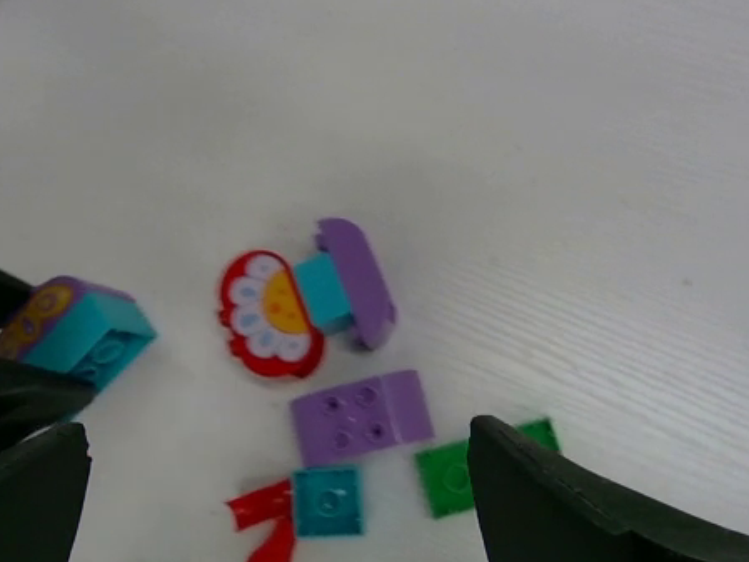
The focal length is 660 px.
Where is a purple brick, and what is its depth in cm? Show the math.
Position in the image: (342, 422)
Edges: (297, 435), (424, 402)
Span in pixels = √((424 − 297)² + (435 − 402)²) = 131 px
Real span ≈ 5.9 cm
Depth = focal length × real span ÷ span in pixels = 660 × 5.9 ÷ 131 = 29.7 cm
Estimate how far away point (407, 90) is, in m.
0.346
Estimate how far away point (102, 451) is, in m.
0.354
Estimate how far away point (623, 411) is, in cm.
30.1
